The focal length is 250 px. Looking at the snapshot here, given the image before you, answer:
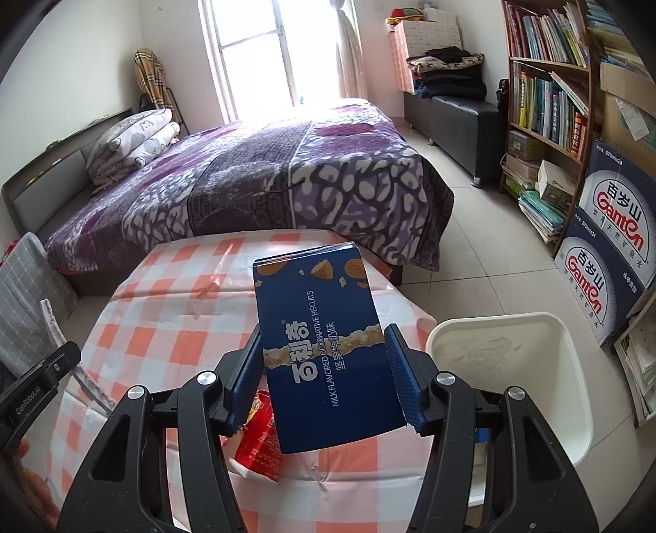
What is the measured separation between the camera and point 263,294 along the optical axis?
0.11m

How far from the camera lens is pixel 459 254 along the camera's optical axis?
2.408 ft

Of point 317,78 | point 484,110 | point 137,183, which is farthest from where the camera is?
point 317,78

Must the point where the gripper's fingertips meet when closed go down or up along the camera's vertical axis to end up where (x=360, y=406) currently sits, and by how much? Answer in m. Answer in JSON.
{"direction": "down", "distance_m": 0.019}

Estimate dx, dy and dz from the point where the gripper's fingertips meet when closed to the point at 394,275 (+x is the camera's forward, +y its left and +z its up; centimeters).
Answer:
(51.2, -17.1, 1.6)

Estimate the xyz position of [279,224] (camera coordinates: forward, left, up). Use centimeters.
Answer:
(51.6, 10.1, 9.0)

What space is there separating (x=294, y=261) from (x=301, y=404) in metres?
0.07

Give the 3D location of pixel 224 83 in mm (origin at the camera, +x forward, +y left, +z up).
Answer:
(1892, 1044, 1861)

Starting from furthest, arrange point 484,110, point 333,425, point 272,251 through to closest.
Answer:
1. point 484,110
2. point 272,251
3. point 333,425

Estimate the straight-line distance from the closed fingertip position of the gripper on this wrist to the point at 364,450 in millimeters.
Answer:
154

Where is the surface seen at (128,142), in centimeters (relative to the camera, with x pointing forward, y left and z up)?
(108.4, 128.1, 79.9)

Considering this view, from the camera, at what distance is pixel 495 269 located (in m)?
0.66

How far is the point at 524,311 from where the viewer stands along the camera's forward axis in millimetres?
531

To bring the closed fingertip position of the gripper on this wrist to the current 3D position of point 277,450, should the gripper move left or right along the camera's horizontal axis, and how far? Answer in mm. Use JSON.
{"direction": "left", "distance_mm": 47}

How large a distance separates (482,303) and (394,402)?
2.066 ft

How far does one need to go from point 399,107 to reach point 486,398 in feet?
8.39

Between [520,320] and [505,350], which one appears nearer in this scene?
[520,320]

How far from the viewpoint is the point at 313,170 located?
0.48 meters

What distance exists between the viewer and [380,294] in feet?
1.12

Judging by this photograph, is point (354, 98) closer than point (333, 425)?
No

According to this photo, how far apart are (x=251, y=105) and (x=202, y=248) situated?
93.70 inches

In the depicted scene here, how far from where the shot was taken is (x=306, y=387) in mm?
94

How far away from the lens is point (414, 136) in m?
1.73

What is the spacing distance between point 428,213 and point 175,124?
6.750 feet

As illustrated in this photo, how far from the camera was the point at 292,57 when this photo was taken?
69.63 inches

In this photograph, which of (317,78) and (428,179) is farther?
(317,78)

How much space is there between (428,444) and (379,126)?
779 mm
